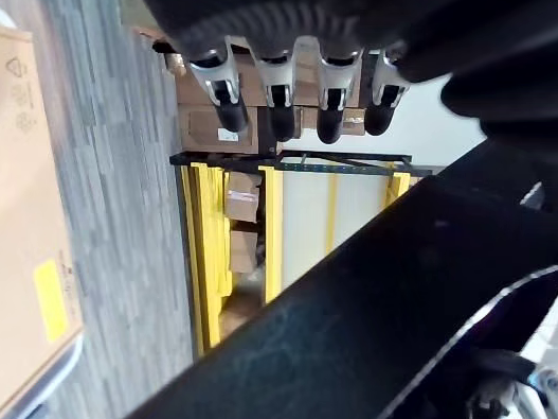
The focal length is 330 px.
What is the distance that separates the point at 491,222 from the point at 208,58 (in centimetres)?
12.2

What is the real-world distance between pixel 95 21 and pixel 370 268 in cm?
148.9

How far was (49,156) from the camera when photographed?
420 mm

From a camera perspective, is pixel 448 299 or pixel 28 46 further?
pixel 28 46

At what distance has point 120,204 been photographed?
142.6cm

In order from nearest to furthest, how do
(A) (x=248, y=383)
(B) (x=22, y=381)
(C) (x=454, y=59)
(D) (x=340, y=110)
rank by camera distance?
1. (C) (x=454, y=59)
2. (A) (x=248, y=383)
3. (D) (x=340, y=110)
4. (B) (x=22, y=381)

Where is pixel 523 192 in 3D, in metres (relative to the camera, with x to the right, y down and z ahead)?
(0.108, -0.007, 0.137)

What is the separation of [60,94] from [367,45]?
4.221 feet

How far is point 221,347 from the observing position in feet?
0.333

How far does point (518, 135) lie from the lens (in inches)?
3.04

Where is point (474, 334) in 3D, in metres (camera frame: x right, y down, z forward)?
(0.129, 0.083, 0.206)

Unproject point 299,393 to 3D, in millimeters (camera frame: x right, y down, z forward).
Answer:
(6, 51, 89)

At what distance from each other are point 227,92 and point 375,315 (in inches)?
4.64

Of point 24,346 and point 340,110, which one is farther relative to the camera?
point 24,346

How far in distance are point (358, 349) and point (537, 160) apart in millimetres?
70

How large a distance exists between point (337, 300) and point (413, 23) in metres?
0.079

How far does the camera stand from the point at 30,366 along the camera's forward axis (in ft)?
1.302

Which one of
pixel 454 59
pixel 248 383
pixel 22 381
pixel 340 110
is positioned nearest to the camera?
pixel 454 59

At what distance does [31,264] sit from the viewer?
39.5 cm

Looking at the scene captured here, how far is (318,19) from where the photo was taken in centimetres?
8.6

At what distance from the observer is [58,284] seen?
1.444 ft

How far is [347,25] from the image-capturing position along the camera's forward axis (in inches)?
3.37

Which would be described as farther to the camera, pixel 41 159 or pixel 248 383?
pixel 41 159
